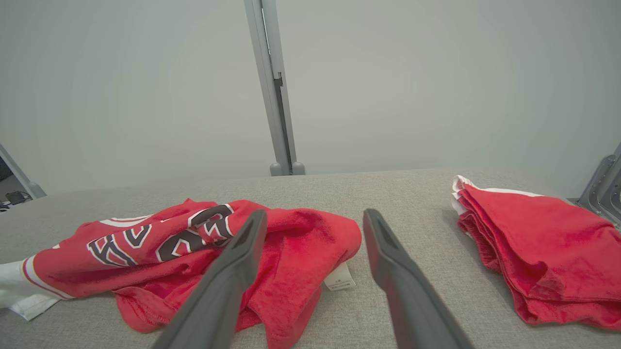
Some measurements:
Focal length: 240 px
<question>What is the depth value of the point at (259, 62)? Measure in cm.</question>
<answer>I'd say 62.9 cm.</answer>
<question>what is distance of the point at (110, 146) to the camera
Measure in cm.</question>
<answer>Maybe 79.8 cm.</answer>
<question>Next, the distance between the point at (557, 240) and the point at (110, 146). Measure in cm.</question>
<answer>About 109.6 cm, straight-line.</answer>
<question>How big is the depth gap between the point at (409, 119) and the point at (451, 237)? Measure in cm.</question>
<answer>Just about 40.1 cm.</answer>
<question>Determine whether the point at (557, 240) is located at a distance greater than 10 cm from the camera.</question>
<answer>yes</answer>
